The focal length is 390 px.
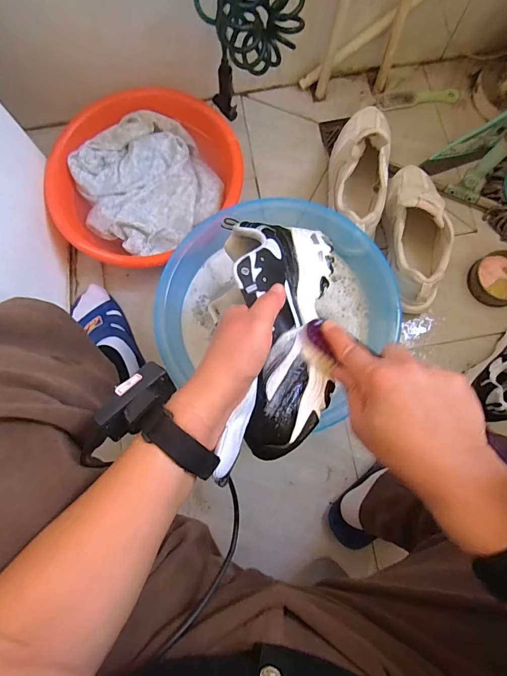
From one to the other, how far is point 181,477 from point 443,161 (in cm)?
77.4

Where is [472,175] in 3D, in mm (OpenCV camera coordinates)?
(391, -291, 697)

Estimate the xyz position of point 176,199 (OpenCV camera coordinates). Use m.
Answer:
(-0.141, -0.252, 0.712)

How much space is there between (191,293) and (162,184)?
8.27 inches

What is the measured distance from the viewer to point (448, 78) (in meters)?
0.83

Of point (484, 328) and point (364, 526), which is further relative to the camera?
point (484, 328)

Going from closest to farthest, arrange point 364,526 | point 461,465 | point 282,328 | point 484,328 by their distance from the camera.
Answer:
point 461,465 < point 282,328 < point 364,526 < point 484,328

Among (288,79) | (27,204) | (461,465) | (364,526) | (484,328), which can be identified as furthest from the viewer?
(288,79)

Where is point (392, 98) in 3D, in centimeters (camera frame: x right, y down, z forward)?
(28.8, -49.6, 80.9)

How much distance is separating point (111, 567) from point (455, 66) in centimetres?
106.9

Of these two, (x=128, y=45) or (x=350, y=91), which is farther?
(x=350, y=91)

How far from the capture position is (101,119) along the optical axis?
2.373 ft

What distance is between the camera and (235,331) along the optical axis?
327 mm

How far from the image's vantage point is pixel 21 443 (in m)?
0.30

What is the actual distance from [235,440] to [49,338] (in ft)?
0.90

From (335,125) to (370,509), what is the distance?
73.8 centimetres

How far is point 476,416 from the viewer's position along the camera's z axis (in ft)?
0.94

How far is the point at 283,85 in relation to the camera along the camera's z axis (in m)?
0.82

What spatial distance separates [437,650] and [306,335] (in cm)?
27.0

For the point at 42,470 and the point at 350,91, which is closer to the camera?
the point at 42,470

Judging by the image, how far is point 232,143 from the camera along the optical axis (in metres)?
0.69

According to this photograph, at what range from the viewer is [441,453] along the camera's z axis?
0.873 ft

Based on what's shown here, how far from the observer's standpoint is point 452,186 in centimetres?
73.7
